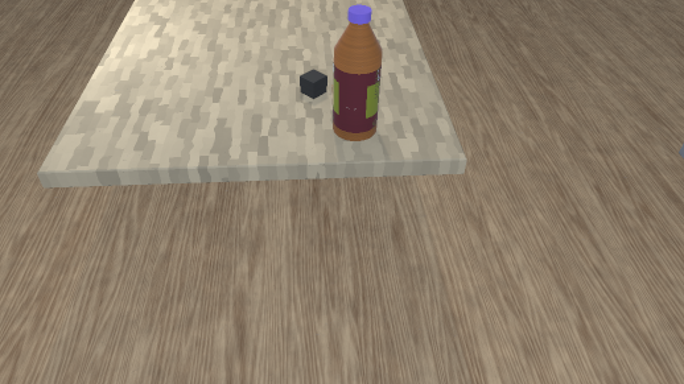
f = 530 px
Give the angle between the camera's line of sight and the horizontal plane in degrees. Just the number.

43

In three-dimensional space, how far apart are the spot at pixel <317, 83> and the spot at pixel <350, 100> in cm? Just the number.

13

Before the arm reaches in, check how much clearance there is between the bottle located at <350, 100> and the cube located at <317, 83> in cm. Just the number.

7

